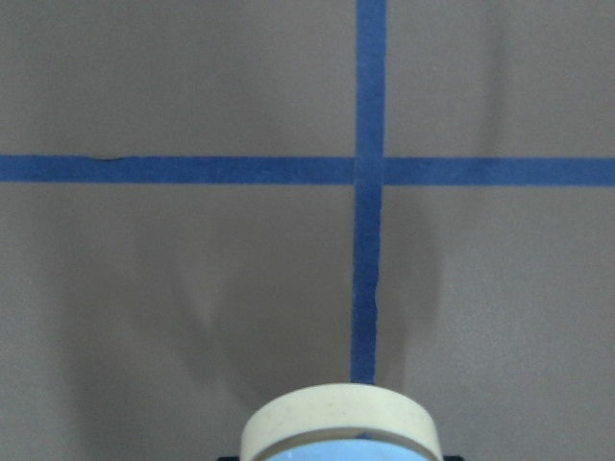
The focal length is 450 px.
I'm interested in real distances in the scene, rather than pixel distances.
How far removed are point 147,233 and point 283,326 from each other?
6.3cm

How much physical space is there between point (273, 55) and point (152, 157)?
57 mm

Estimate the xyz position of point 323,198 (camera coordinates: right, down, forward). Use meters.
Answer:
(0.006, -0.012, 0.162)

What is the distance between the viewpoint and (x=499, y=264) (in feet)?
0.538

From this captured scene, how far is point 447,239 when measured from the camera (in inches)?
6.41

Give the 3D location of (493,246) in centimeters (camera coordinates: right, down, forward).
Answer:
(6.8, 0.5, 16.2)

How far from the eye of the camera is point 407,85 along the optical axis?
0.151m

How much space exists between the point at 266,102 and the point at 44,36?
8.0 cm

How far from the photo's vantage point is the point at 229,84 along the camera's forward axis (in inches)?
6.07

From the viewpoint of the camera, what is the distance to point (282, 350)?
17.7 cm

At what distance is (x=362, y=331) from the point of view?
0.173m

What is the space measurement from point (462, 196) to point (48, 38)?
15.5 centimetres

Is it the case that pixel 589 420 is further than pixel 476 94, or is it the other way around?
pixel 589 420

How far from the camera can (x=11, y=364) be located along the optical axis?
0.609 feet

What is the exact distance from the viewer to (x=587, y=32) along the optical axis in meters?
0.144

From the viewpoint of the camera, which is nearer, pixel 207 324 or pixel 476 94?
pixel 476 94

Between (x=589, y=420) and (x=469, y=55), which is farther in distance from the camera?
(x=589, y=420)

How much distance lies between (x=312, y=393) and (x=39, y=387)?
13.5 cm

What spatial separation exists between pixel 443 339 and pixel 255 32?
0.131 m

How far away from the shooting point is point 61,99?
15.9 centimetres

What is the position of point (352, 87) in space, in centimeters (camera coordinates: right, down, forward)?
(1.5, -4.9, 15.2)
